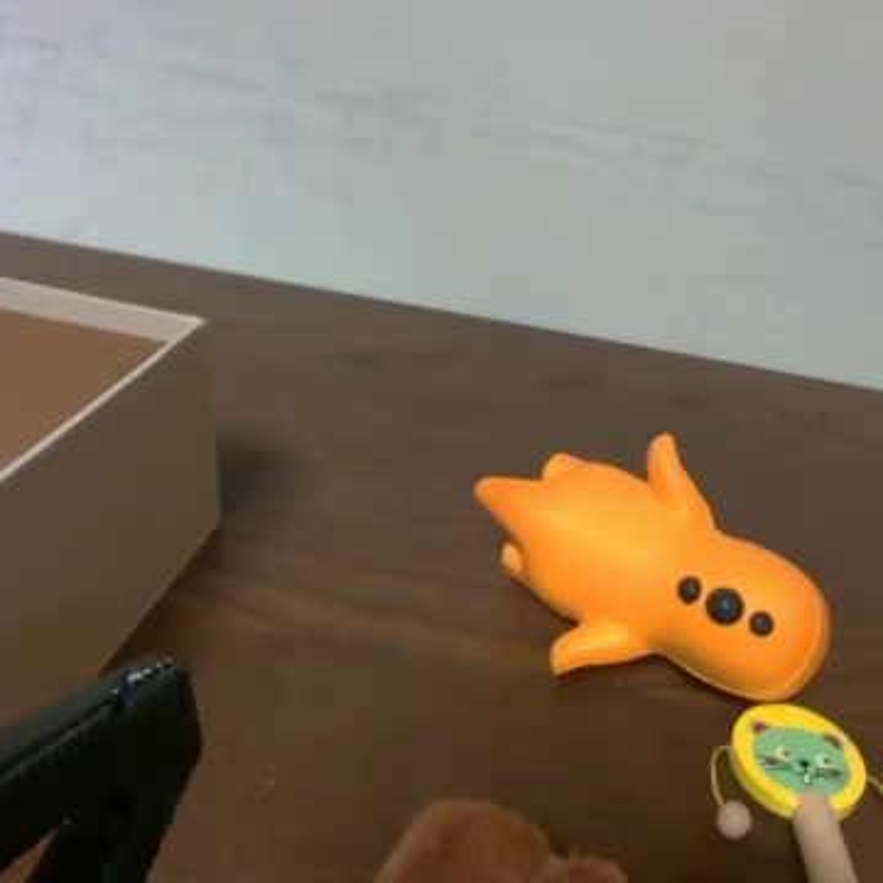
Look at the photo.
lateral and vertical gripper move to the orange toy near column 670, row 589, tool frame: Right: 40 mm, down: 107 mm.
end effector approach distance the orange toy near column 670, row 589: 180 mm.
